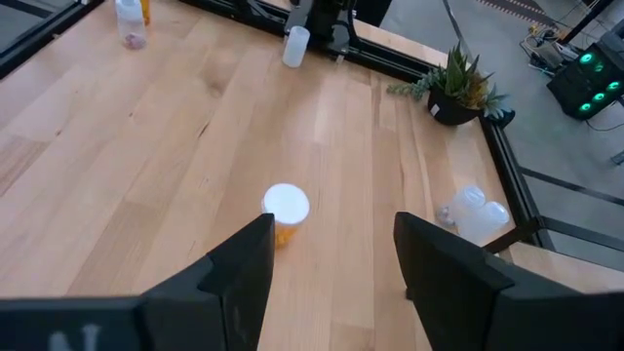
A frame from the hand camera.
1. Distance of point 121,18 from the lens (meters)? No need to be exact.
around 0.43 m
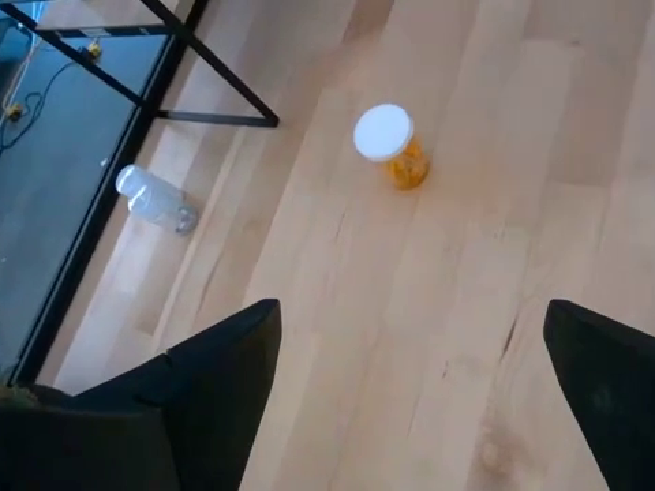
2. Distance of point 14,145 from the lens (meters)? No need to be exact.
around 2.67 m
